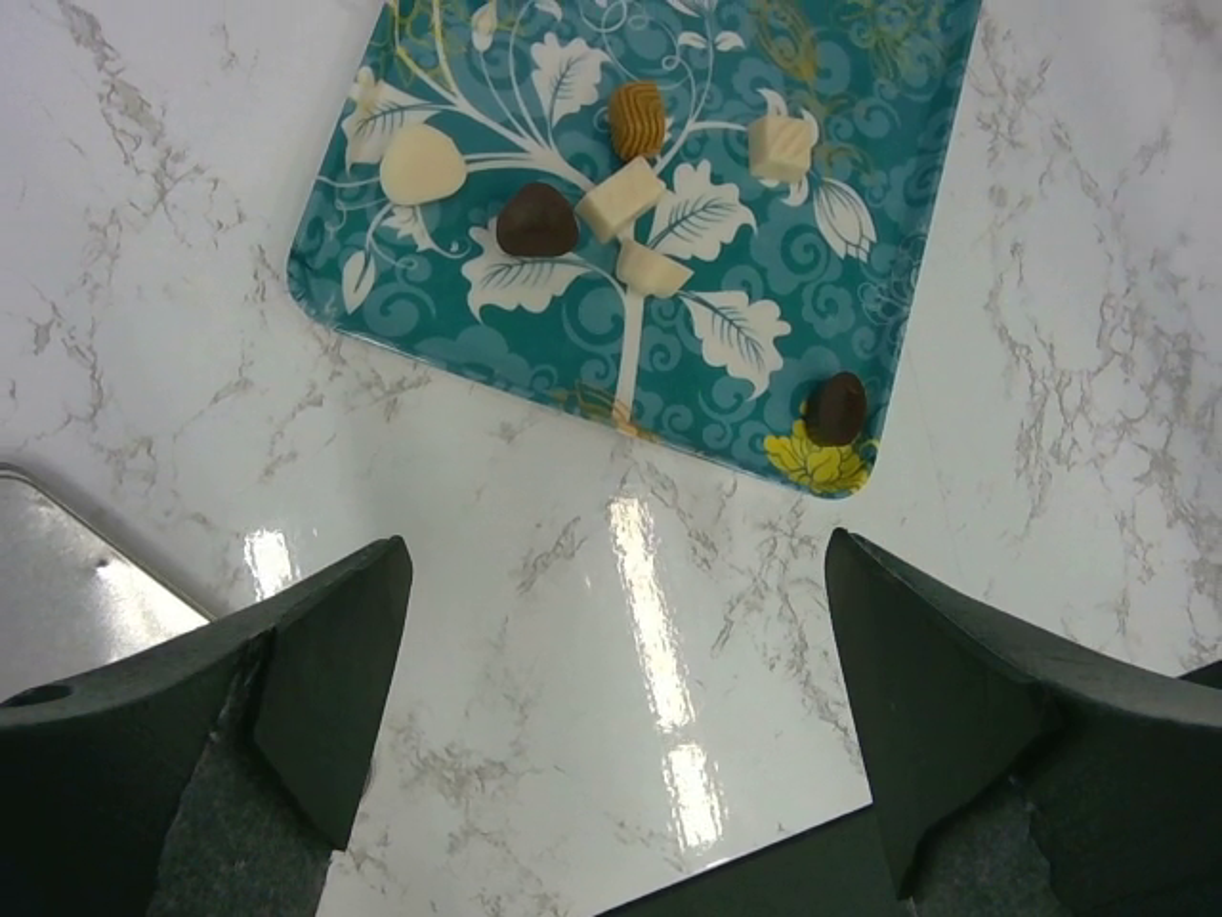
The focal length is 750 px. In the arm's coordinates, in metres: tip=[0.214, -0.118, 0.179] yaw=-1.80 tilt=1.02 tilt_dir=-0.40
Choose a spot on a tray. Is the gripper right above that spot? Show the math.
Tray: at (795, 297)
Where the gripper would land: (508, 552)
Gap right in the picture ≈ 0.133 m
Gap up in the picture ≈ 0.120 m
Picture right, in the arm's axes = (cos(yaw), sin(yaw)) = (cos(-1.80), sin(-1.80)) = (-0.227, -0.974)
Picture up, in the arm's axes = (-sin(yaw), cos(yaw)) = (0.974, -0.227)
Move = gap right * picture right + gap up * picture up = 0.133 * (-0.227, -0.974) + 0.120 * (0.974, -0.227) = (0.087, -0.157) m
Goal = tip + move = (0.214, -0.118) + (0.087, -0.157) = (0.301, -0.275) m
Distance to move = sqrt(0.087^2 + (-0.157)^2) = 0.179 m
Lined up (within 0.02 m)? 0.179 >= 0.02, so no
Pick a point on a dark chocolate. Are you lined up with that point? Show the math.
Dark chocolate: at (537, 224)
Where the gripper would land: (508, 552)
Gap right in the picture ≈ 0.006 m
Gap up in the picture ≈ 0.131 m
Picture right, in the arm's axes = (cos(yaw), sin(yaw)) = (cos(-1.80), sin(-1.80)) = (-0.227, -0.974)
Picture up, in the arm's axes = (-sin(yaw), cos(yaw)) = (0.974, -0.227)
Move = gap right * picture right + gap up * picture up = 0.006 * (-0.227, -0.974) + 0.131 * (0.974, -0.227) = (0.126, -0.036) m
Goal = tip + move = (0.214, -0.118) + (0.126, -0.036) = (0.340, -0.154) m
Distance to move = sqrt(0.126^2 + (-0.036)^2) = 0.131 m
Lined up (within 0.02 m)? 0.131 >= 0.02, so no
